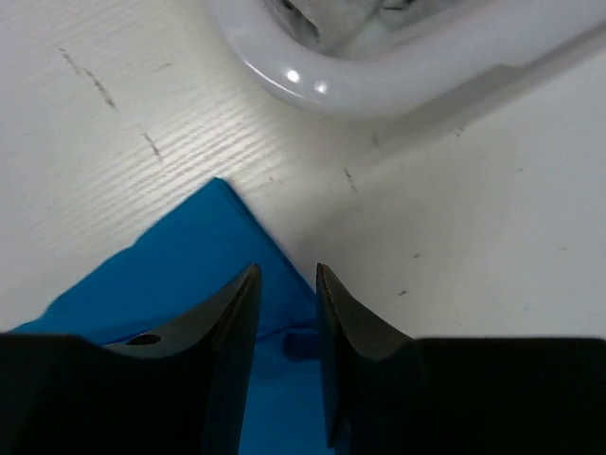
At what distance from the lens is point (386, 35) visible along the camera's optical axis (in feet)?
0.589

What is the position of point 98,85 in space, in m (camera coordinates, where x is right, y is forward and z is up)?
(-0.103, 0.183, 0.074)

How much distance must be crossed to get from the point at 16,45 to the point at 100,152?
63 millimetres

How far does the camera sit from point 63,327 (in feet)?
0.650

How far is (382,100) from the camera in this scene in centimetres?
9.1

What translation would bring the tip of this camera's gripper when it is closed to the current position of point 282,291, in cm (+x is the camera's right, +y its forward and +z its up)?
(-0.5, 5.0, -1.5)

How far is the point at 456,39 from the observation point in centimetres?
9.1

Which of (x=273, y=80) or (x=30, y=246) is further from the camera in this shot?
(x=30, y=246)

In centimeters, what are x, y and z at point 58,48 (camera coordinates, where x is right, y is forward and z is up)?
(-12.0, 18.0, 9.1)

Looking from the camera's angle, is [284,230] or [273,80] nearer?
[273,80]

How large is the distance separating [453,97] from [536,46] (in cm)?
10.5

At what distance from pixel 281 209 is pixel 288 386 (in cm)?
9.9

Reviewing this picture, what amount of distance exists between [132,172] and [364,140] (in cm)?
12.1

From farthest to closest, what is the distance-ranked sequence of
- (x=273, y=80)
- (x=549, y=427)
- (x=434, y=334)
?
(x=434, y=334)
(x=273, y=80)
(x=549, y=427)

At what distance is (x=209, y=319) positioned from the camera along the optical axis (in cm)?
8.9

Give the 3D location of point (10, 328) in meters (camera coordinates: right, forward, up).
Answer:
(-0.158, 0.199, -0.052)

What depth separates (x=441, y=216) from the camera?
20.2 centimetres

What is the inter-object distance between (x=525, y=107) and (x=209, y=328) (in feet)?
0.656

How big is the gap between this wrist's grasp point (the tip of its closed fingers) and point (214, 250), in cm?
6.3

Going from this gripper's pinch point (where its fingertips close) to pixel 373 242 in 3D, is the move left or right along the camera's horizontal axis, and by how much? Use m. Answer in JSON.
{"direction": "right", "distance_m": 0.045}

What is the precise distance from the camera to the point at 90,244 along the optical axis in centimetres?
19.4

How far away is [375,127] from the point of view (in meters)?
0.193

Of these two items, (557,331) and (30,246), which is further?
(557,331)

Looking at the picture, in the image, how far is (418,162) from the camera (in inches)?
7.76

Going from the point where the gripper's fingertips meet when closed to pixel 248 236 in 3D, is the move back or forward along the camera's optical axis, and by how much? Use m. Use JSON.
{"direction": "forward", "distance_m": 0.047}

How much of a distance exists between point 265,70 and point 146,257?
0.460 feet

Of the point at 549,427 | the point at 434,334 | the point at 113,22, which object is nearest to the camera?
the point at 549,427
